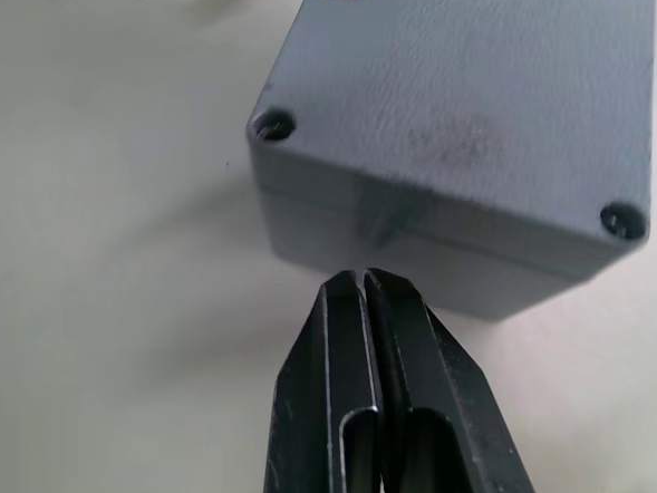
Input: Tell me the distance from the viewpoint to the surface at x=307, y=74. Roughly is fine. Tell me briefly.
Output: The surface at x=307, y=74 has a depth from the camera of 8 cm.
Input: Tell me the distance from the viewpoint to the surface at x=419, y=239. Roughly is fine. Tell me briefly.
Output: The surface at x=419, y=239 has a depth from the camera of 9 cm.
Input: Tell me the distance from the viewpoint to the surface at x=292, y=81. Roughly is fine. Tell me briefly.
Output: The surface at x=292, y=81 has a depth from the camera of 8 cm.
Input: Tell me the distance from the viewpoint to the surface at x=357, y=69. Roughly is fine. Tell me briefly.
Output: The surface at x=357, y=69 has a depth from the camera of 8 cm.
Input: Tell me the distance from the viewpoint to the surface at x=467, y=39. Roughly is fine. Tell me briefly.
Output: The surface at x=467, y=39 has a depth from the camera of 8 cm.
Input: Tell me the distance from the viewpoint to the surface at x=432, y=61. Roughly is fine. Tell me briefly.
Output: The surface at x=432, y=61 has a depth from the camera of 8 cm.
